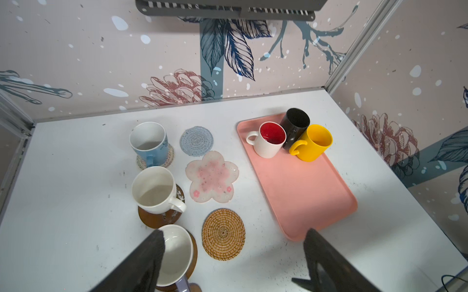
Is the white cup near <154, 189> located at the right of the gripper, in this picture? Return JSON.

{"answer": false}

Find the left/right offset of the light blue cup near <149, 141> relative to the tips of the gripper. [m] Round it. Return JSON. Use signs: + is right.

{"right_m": -0.22}

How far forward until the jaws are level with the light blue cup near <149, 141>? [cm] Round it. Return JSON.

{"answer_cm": 33}

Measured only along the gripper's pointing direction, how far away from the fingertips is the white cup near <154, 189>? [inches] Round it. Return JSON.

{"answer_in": 10}

